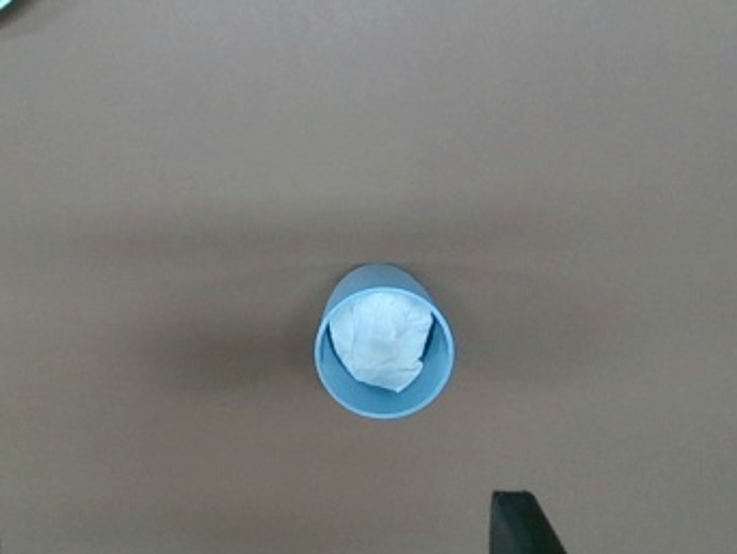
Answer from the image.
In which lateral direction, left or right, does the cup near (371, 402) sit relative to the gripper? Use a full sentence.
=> Relative to the end effector, the cup near (371, 402) falls on the right.
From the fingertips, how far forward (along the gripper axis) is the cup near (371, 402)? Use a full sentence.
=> In the gripper's forward direction, the gap from the tips to the cup near (371, 402) measures 33.1 cm.
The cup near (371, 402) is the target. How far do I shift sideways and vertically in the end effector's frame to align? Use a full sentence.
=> The alignment correction needed for the cup near (371, 402) in gripper coordinates is 5.3 cm right and 9.2 cm down.
